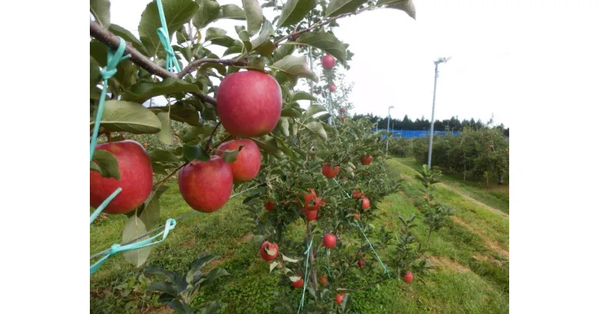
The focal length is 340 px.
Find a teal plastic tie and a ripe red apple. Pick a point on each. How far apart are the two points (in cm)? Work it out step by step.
Teal plastic tie: pixel (134, 245), depth: about 36.2 cm
Ripe red apple: pixel (128, 180), depth: about 39.0 cm
Difference across the image: about 7.1 cm
Depth difference = 39.0 - 36.2 = 2.8 cm
Distance = sqrt(difference across the image^2 + depth difference^2) = sqrt(7.1^2 + 2.8^2) = 7.6 cm
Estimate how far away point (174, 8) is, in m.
0.395
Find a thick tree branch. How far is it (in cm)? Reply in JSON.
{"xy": [137, 57], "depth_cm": 37.7}
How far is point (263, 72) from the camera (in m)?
0.414
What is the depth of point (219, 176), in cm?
44.2
